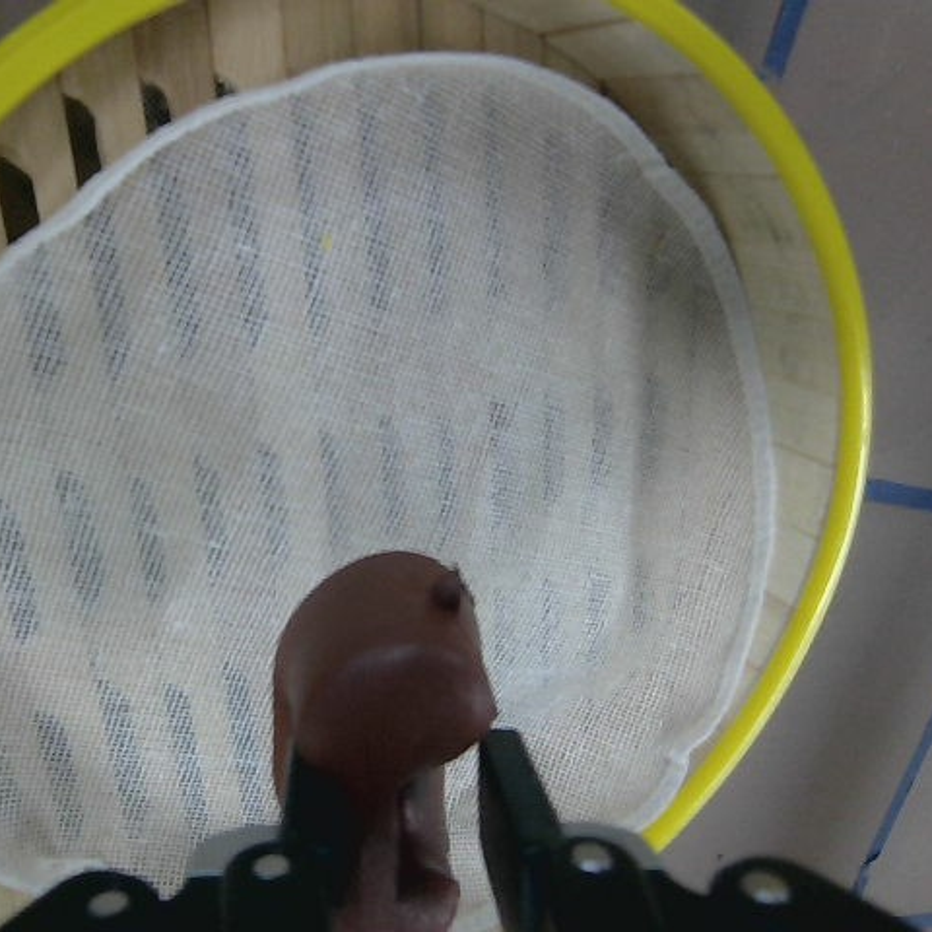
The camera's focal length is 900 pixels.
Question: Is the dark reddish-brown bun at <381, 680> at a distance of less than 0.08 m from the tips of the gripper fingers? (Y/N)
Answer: Y

